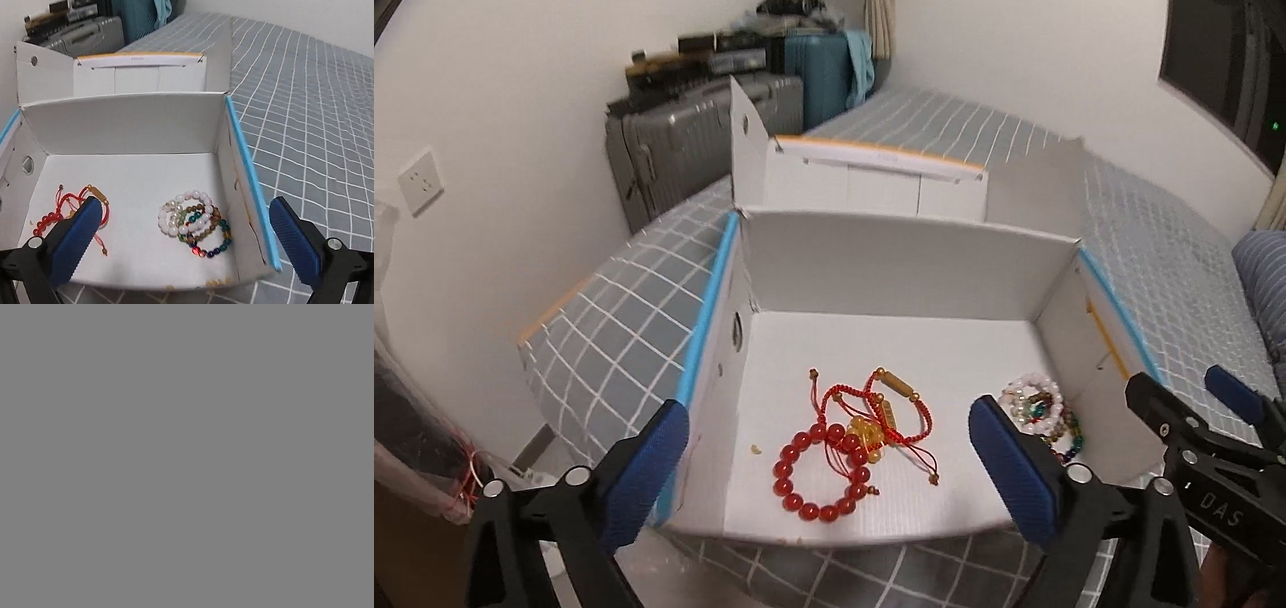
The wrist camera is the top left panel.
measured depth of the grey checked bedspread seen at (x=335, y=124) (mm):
430
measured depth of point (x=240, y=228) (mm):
213
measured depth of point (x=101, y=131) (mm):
306
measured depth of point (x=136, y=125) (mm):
302
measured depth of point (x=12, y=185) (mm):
233
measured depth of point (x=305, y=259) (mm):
67
